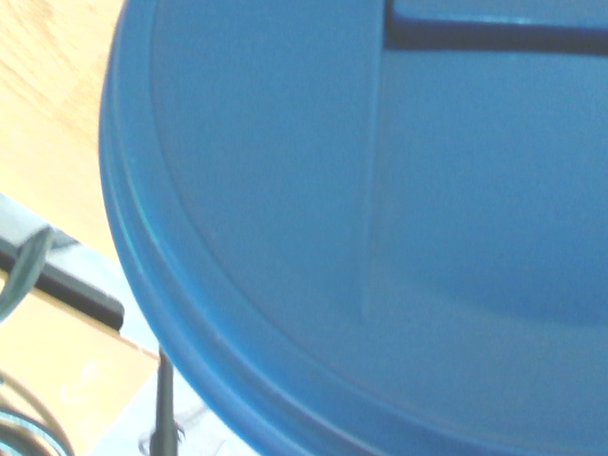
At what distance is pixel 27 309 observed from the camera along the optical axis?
56.3cm

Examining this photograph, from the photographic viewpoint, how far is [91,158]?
1.236 feet

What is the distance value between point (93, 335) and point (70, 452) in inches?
4.44

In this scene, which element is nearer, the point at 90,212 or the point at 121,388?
the point at 90,212

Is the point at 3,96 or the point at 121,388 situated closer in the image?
the point at 3,96

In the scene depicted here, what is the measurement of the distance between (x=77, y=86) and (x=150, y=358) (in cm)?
30.5

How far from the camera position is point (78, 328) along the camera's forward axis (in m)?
0.579

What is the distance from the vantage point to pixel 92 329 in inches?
22.89

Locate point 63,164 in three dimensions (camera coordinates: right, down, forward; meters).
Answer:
(-0.131, -0.035, 0.376)

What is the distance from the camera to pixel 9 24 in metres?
0.343

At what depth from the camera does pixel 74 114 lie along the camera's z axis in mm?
366

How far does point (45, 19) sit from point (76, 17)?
0.015 m

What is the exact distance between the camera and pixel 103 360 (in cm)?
59.4

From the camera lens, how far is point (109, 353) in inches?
23.33

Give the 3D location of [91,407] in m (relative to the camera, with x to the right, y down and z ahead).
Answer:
(-0.187, 0.158, 0.612)

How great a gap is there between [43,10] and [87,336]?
316 millimetres

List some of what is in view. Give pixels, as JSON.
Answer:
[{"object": "plain blue disc", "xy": [417, 192]}]
